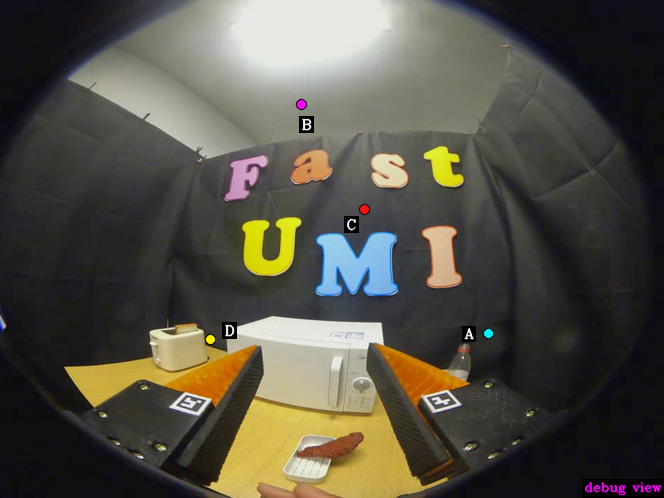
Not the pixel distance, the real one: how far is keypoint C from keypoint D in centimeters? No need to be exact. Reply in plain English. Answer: Close to 107 centimeters.
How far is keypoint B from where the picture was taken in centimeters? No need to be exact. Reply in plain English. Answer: About 184 centimeters.
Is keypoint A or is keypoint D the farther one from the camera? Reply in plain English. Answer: Keypoint D is further.
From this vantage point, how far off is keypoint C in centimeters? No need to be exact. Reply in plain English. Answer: The camera is 101 centimeters from keypoint C.
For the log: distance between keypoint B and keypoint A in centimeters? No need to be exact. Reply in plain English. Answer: I get 256 centimeters.
